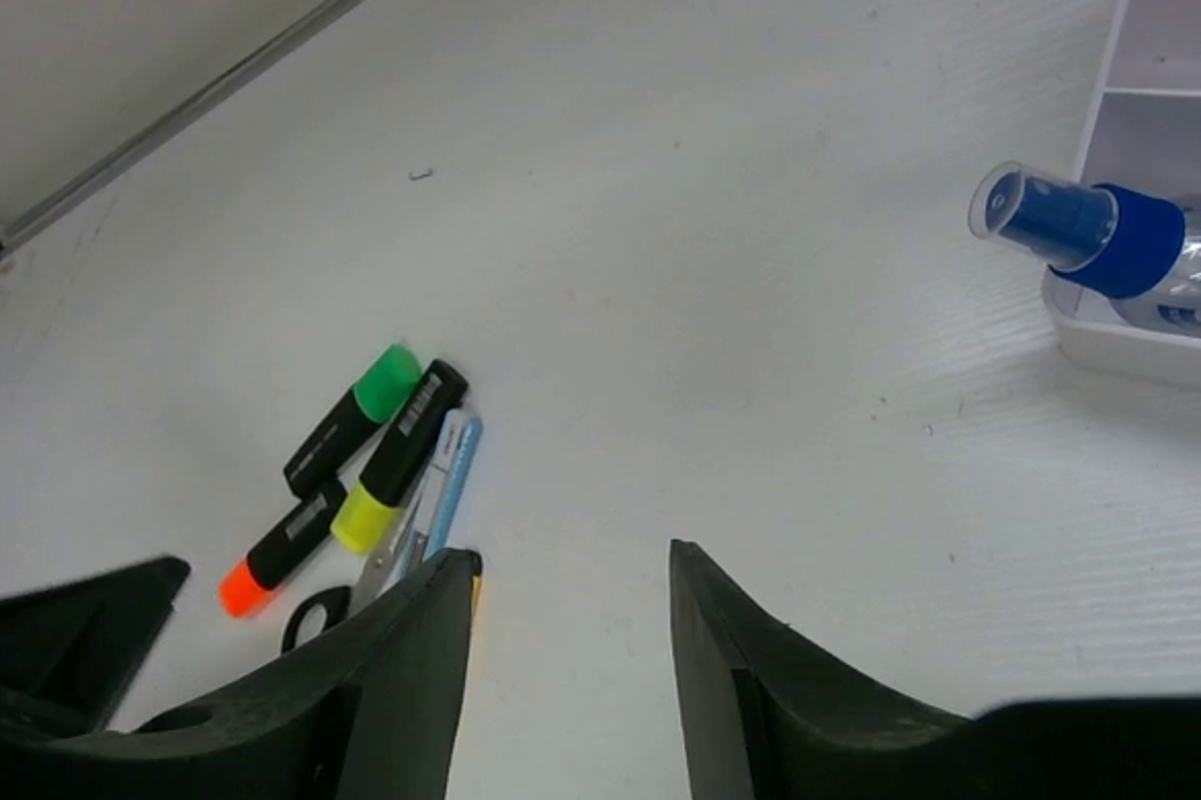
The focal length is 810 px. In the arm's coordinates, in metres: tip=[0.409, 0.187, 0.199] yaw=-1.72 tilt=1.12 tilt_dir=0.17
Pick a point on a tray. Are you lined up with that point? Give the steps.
Tray: at (1189, 42)
Spot straight below the gripper: (842, 568)
Offset right in the picture ≈ 0.118 m
Offset up in the picture ≈ 0.155 m
Picture right, in the arm's axes = (cos(yaw), sin(yaw)) = (cos(-1.72), sin(-1.72)) = (-0.149, -0.989)
Picture up, in the arm's axes = (-sin(yaw), cos(yaw)) = (0.989, -0.149)
Move = offset right × picture right + offset up × picture up = 0.118 × (-0.149, -0.989) + 0.155 × (0.989, -0.149) = (0.136, -0.140) m
New position = tip + move = (0.409, 0.187) + (0.136, -0.140) = (0.545, 0.047) m
Distance to move = √(0.136² + (-0.140)²) = 0.195 m
Lined up (within 0.02 m)? 0.195 ≥ 0.02, so no
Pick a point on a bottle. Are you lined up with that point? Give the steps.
Bottle: at (1128, 234)
Spot straight below the gripper: (842, 568)
Offset right in the picture ≈ 0.094 m
Offset up in the picture ≈ 0.069 m
Picture right, in the arm's axes = (cos(yaw), sin(yaw)) = (cos(-1.72), sin(-1.72)) = (-0.149, -0.989)
Picture up, in the arm's axes = (-sin(yaw), cos(yaw)) = (0.989, -0.149)
Move = offset right × picture right + offset up × picture up = 0.094 × (-0.149, -0.989) + 0.069 × (0.989, -0.149) = (0.054, -0.103) m
New position = tip + move = (0.409, 0.187) + (0.054, -0.103) = (0.463, 0.084) m
Distance to move = √(0.054² + (-0.103)²) = 0.116 m
Lined up (within 0.02 m)? 0.116 ≥ 0.02, so no
